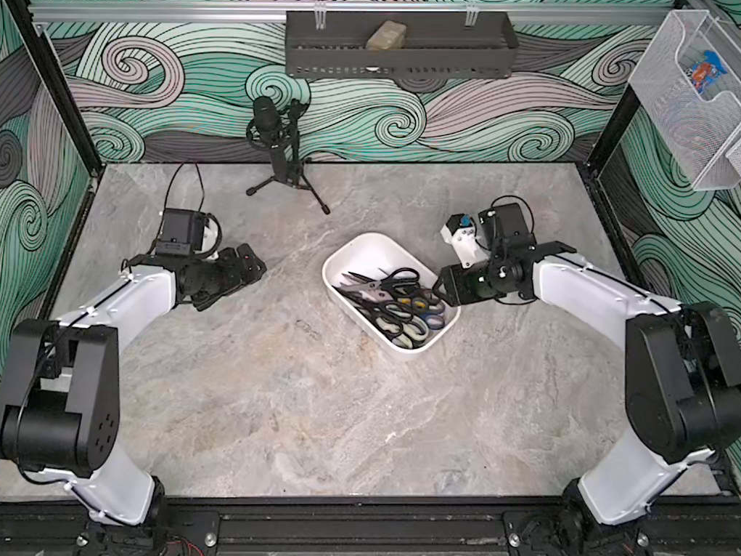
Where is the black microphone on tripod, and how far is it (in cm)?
(275, 124), 98.2 cm
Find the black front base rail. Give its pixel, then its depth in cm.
(346, 531), 76.3 cm
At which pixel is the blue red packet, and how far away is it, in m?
(709, 66), 0.851 m
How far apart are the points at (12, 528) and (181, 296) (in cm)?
43.4
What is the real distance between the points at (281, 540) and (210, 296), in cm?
36.6
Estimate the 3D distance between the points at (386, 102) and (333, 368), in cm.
57.5
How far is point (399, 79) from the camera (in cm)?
112.1
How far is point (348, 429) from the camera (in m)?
0.852
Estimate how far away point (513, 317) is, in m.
0.981
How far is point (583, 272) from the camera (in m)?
0.615
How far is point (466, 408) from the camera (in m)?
0.876
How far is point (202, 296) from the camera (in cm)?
80.9
